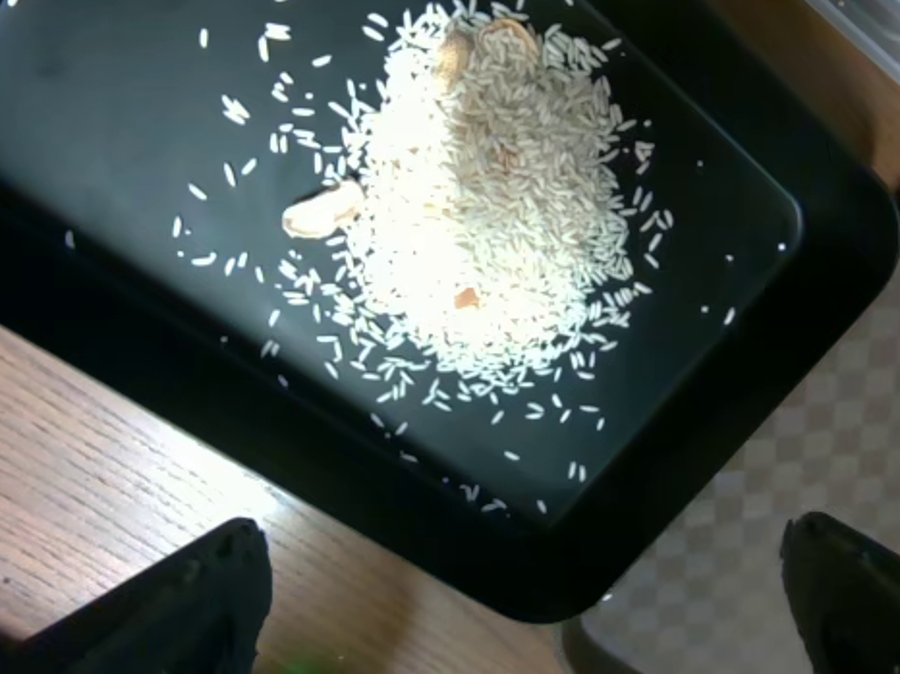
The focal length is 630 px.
The gap from the gripper tips to the black tray seen at (82, 140) is around 192 mm.
